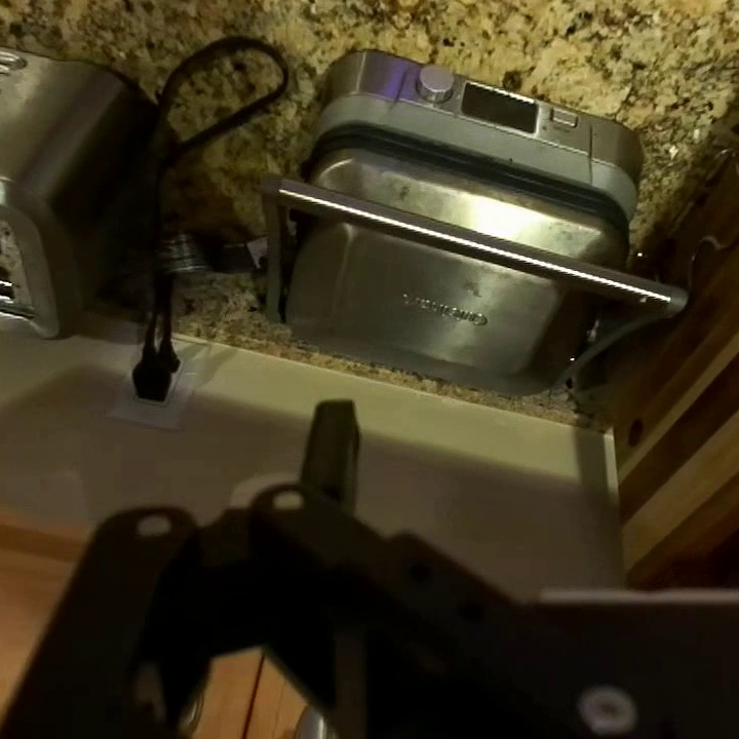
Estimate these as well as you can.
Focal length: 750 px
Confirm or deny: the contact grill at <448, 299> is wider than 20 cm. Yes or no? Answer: Yes.
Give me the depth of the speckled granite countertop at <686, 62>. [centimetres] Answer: It's about 64.4 cm away.
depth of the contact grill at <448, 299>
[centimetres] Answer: It's roughly 67.0 cm from the lens.
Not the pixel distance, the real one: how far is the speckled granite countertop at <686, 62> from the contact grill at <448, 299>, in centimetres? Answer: I get 28.6 cm.
